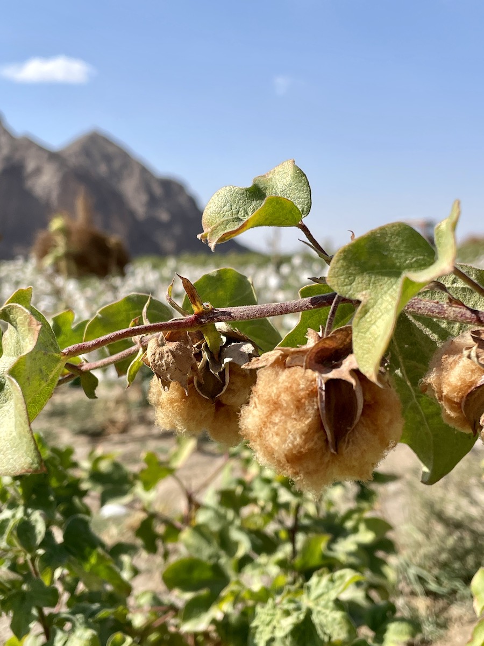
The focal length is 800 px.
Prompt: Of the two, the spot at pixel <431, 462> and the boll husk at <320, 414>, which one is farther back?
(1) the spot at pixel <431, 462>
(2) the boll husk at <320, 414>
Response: 1

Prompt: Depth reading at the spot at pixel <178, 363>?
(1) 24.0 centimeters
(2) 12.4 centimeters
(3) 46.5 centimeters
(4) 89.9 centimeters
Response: 1

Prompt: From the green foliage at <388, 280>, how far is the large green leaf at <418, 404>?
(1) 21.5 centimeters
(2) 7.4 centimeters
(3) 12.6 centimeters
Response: 2

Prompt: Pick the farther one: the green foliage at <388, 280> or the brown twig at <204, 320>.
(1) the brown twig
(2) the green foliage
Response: 1

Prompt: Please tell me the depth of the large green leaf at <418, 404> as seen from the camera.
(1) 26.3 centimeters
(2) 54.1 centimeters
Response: 1

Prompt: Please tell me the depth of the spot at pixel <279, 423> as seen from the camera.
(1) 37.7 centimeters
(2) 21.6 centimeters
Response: 2

